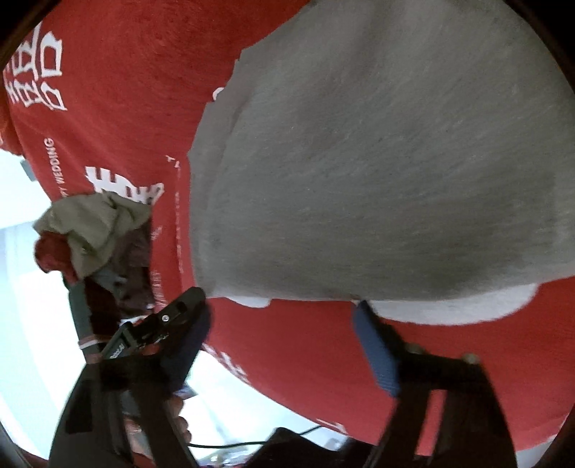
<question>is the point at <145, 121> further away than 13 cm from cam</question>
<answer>Yep.</answer>
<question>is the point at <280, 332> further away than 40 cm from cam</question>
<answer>Nope.</answer>
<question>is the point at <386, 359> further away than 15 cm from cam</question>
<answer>Nope.</answer>
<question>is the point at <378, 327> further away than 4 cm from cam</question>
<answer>Yep.</answer>
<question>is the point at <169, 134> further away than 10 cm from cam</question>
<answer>Yep.</answer>
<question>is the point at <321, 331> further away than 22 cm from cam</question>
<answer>Nope.</answer>
